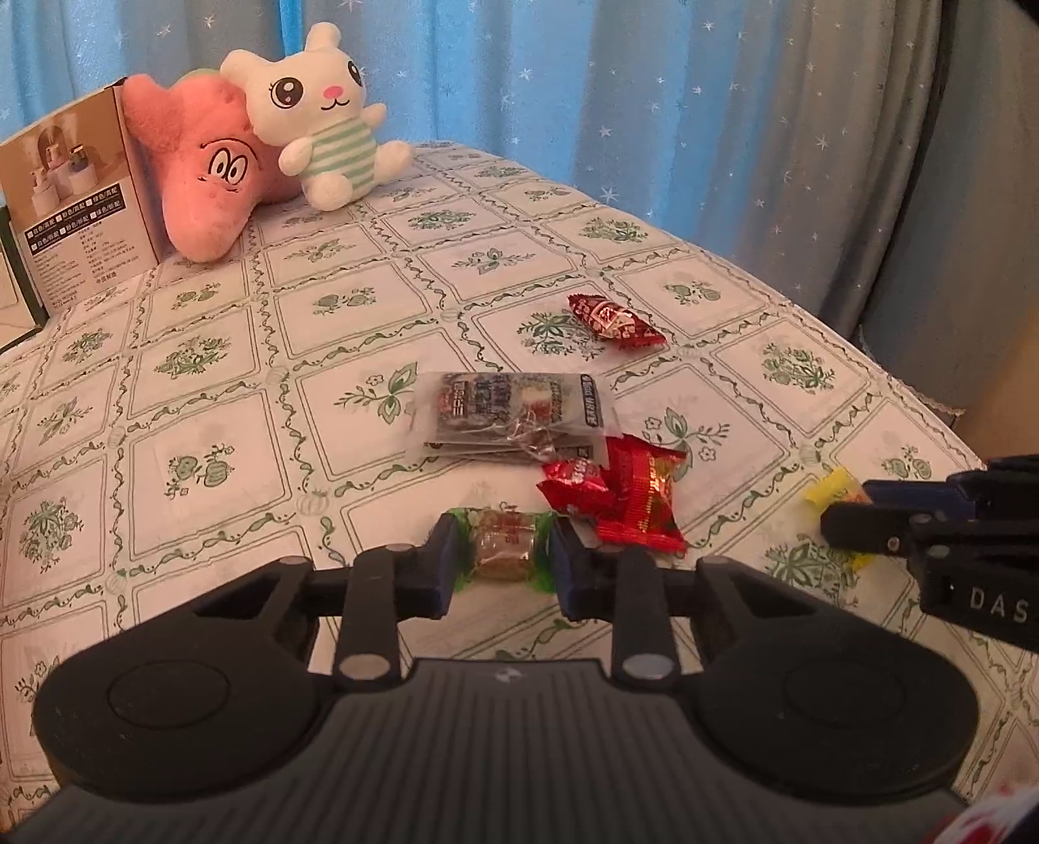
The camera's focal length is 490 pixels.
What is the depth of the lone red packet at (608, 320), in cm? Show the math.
Real size ≈ 5.6 cm
Opposite edges: (568, 301), (660, 345)
Size in the image = √((660 − 568)² + (345 − 301)²) = 102 px
Depth = focal length × real size / size in the image = 490 × 5.6 / 102 = 26.9 cm
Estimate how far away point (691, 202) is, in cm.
82.9
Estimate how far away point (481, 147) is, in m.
0.66
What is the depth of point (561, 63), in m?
0.59
